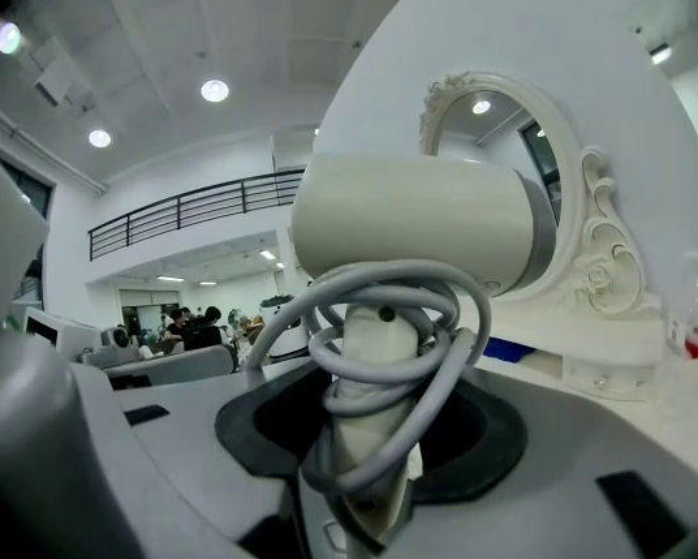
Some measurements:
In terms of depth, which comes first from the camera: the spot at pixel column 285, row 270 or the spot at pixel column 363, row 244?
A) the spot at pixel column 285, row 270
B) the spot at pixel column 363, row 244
B
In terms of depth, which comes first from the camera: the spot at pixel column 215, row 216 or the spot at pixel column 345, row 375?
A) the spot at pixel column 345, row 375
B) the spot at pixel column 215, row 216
A
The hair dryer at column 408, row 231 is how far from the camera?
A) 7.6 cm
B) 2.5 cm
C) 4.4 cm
A
